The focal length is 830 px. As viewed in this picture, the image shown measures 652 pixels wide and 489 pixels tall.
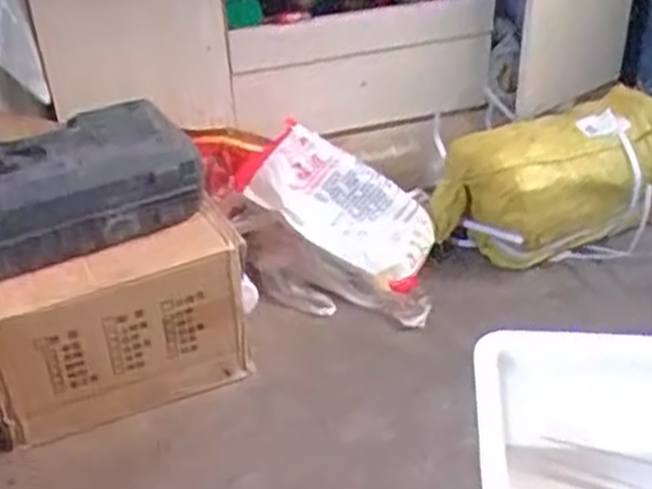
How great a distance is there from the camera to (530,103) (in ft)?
5.14

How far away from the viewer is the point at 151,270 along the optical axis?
3.195ft

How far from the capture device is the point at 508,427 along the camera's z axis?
2.331ft

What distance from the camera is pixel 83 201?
95.9 cm

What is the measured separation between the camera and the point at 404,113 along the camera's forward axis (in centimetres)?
149.0

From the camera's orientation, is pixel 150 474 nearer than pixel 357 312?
Yes

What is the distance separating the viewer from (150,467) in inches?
40.14

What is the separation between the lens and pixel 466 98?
4.982 ft

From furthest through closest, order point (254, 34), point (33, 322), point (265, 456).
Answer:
point (254, 34) > point (265, 456) > point (33, 322)

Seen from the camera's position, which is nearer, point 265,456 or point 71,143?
point 71,143

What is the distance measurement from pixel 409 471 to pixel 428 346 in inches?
8.57

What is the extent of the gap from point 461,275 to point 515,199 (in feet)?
0.62

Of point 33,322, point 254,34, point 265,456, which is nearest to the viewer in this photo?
point 33,322

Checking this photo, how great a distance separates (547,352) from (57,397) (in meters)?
0.61

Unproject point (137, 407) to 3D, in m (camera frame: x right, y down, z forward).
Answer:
(-0.241, 0.208, 1.058)

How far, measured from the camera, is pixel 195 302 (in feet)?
3.39

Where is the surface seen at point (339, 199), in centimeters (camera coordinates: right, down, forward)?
(2.1, -7.1, 131.1)

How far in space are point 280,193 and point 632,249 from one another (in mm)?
580

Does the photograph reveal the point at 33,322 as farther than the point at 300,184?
No

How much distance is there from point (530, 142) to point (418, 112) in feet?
0.80

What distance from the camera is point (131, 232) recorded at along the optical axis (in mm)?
1026

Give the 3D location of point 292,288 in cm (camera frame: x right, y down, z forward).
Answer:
(-5.1, 6.7, 126.9)

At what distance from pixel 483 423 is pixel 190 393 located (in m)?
0.54
